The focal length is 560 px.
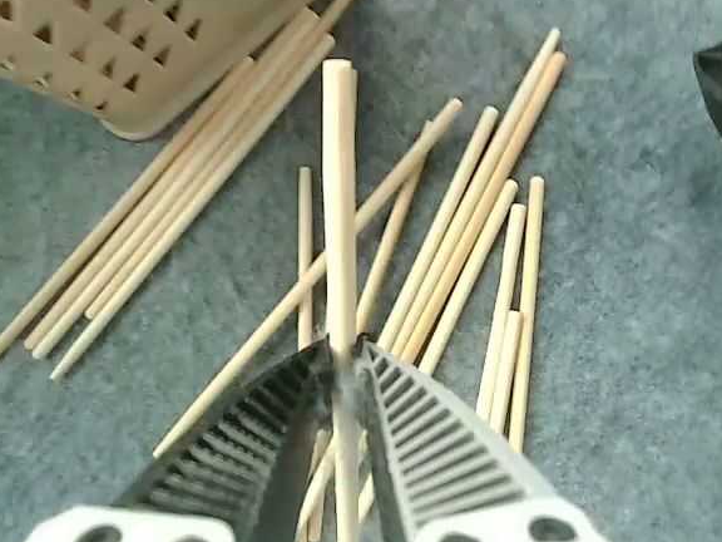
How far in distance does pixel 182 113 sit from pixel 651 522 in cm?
24.8

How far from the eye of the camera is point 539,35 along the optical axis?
0.22 m

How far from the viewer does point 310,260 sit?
23.2cm

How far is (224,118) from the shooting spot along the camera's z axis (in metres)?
0.23

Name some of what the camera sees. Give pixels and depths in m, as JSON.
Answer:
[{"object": "wooden chopstick", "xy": [339, 185], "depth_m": 0.128}]

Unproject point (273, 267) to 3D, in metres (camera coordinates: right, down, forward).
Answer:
(-0.037, -0.001, 0.237)

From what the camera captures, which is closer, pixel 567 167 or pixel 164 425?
pixel 567 167

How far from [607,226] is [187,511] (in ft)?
0.62

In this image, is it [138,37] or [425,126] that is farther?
[425,126]

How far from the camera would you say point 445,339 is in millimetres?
222

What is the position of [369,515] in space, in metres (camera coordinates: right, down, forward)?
(0.003, 0.098, 0.229)

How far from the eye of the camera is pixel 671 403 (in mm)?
214

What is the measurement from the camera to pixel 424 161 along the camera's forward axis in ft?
0.74

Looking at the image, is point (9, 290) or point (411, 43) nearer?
point (411, 43)

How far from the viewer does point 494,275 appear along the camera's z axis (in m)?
0.22

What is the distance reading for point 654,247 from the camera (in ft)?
0.71

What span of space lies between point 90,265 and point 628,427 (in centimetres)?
22.8

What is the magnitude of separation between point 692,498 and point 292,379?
179 millimetres
